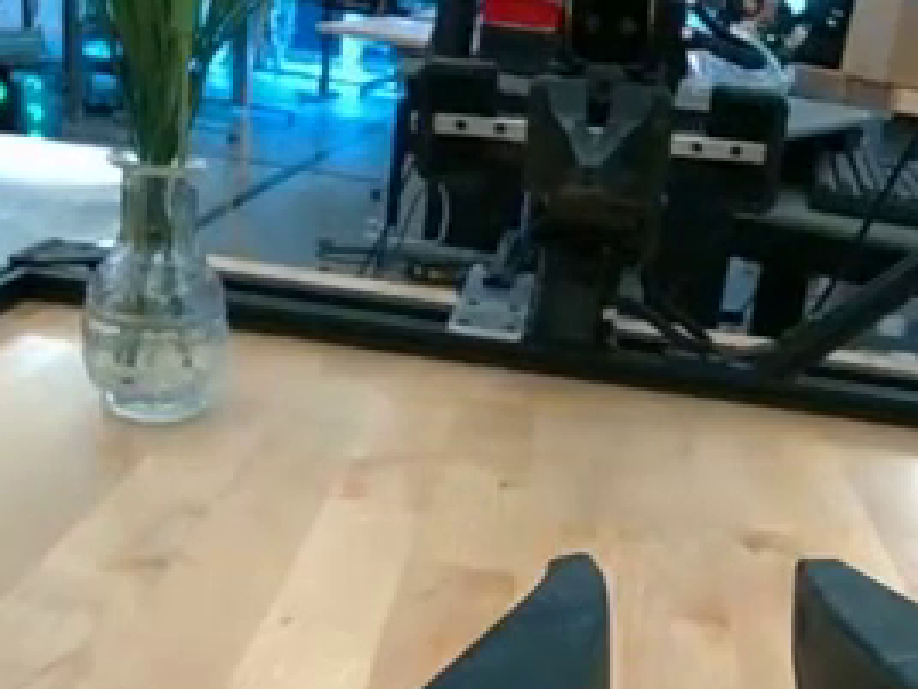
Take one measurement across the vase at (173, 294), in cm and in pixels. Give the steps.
Actual size: about 6.3 cm
Edges: (91, 282), (220, 301)
Apparent size = sqrt((220 - 91)^2 + (301 - 282)^2) = 130 px
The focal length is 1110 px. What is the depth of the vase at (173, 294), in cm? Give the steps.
Depth = focal length * actual size / apparent size = 1110 * 6.3 / 130 = 53.8 cm
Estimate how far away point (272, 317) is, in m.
0.751
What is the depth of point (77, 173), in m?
2.497
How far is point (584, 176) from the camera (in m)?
0.543
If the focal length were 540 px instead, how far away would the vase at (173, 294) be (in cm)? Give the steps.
Depth = focal length * actual size / apparent size = 540 * 6.3 / 130 = 26.2 cm
